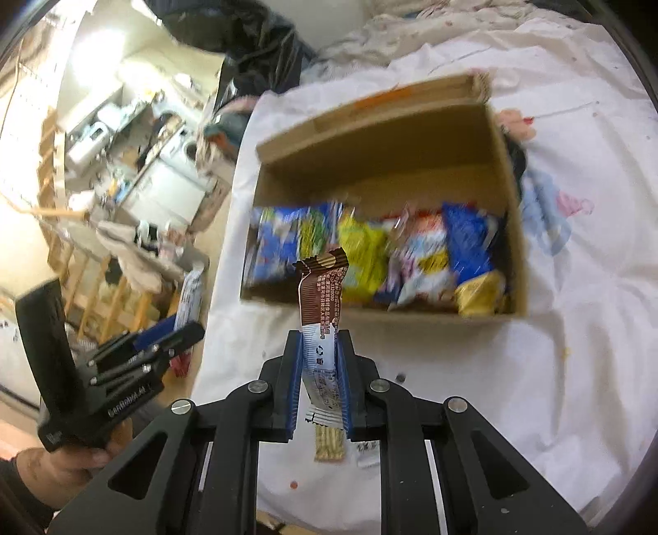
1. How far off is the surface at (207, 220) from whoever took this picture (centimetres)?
223.0
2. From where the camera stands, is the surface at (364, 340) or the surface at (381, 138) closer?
surface at (381, 138)
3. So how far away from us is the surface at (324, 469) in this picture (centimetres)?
21.0
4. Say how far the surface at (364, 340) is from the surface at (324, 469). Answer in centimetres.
15.2
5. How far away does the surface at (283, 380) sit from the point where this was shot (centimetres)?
7.9
